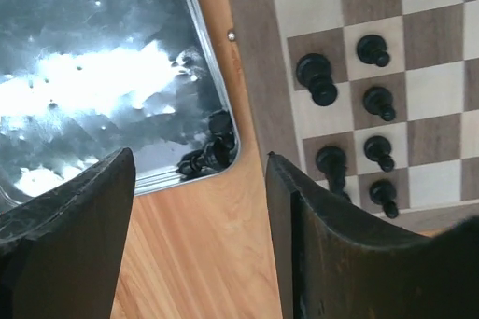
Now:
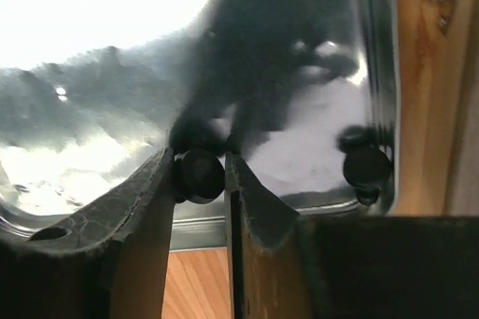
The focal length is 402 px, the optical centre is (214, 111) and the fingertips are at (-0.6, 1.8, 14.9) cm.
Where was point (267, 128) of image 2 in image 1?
[168, 108]
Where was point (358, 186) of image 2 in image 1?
[216, 134]
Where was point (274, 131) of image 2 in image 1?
[172, 109]
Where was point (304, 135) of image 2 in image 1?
[188, 110]
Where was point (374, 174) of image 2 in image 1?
[223, 128]
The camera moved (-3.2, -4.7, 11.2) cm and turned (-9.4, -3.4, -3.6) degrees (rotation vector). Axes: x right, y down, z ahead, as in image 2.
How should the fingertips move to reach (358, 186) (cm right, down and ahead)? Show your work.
Same point in image 1: (216, 134)
Lens distortion: small
With the camera's turn undone = (216, 134) rotated by (9.4, 3.4, 3.6) degrees = (241, 69)
Shift in x = 241 - 358 = -117 px
Pixels from centre = 241 - 214 = 27 px
Depth = (focal length * move right - pixels from centre * move ahead) / shift = (402 * (-3.2) - 27 * 11.2) / (-117) = (-1286.4 - 302.4) / (-117) = -1588.8 / (-117) = 13.6 cm
Right of the camera = (x - centre x) * depth / focal length = (358 - 214) * 13.6 / 402 = 4.9 cm
Down from the camera = (y - centre y) * depth / focal length = (186 - 111) * 13.6 / 402 = 2.5 cm
Offset = (right, down, depth) - fingertips = (4.9, 2.5, 13.6) - (-0.6, 1.8, 14.9) = (5.5, 0.7, -1.3) cm
Between the fingers? no
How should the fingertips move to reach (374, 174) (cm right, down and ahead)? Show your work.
Same point in image 1: (223, 128)
Lens distortion: small
With the camera's turn undone = (223, 128) rotated by (9.4, 3.4, 3.6) degrees = (248, 63)
Shift in x = 248 - 374 = -126 px
Pixels from centre = 248 - 214 = 34 px
Depth = (focal length * move right - pixels from centre * move ahead) / shift = (402 * (-3.2) - 34 * 11.2) / (-126) = (-1286.4 - 380.8) / (-126) = -1667.2 / (-126) = 13.2 cm
Right of the camera = (x - centre x) * depth / focal length = (374 - 214) * 13.2 / 402 = 5.3 cm
Down from the camera = (y - centre y) * depth / focal length = (174 - 111) * 13.2 / 402 = 2.1 cm
Offset = (right, down, depth) - fingertips = (5.3, 2.1, 13.2) - (-0.6, 1.8, 14.9) = (5.9, 0.3, -1.7) cm
Between the fingers? no
